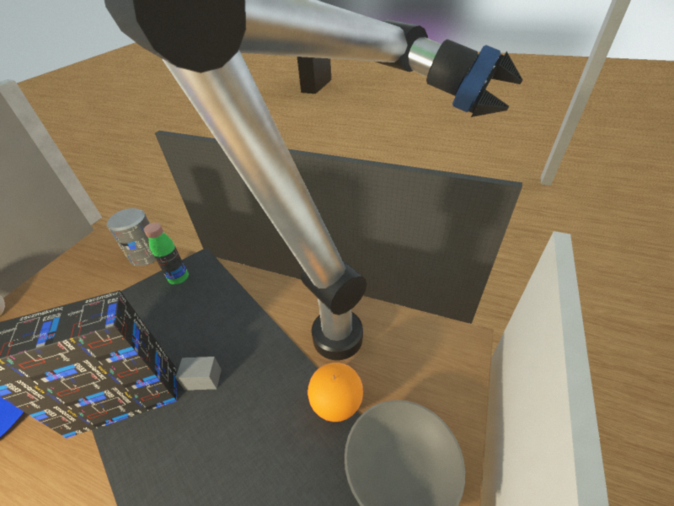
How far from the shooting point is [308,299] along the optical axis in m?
0.686

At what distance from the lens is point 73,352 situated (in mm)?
415

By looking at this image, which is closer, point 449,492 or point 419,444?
point 449,492

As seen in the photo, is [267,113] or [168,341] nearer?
[267,113]

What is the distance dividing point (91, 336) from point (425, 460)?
44.8 cm

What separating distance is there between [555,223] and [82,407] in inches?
76.82

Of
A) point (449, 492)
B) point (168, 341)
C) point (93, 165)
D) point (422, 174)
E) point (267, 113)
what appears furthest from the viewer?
point (93, 165)

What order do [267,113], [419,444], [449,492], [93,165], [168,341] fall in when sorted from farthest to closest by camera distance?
[93,165], [168,341], [419,444], [449,492], [267,113]

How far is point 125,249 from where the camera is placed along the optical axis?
73.9cm

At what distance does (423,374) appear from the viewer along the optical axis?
1.847ft

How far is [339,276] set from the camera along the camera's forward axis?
1.546 ft

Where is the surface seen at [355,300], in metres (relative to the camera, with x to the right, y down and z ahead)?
(0.028, 0.070, 0.512)

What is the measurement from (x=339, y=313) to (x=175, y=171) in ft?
2.738

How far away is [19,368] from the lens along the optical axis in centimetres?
40.3

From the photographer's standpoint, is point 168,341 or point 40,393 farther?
point 168,341

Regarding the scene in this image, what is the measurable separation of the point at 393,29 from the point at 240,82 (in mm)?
357

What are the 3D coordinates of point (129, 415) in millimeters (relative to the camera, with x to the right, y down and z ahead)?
(-315, 246, 531)

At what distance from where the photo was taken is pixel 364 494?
43.1 cm

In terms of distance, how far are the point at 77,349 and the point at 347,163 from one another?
628 mm

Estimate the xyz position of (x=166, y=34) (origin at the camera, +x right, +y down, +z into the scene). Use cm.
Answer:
(-10.0, -12.8, 20.4)

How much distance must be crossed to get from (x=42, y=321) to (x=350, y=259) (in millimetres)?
750

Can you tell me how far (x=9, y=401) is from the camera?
16.92 inches

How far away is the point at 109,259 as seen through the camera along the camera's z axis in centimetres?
79.9
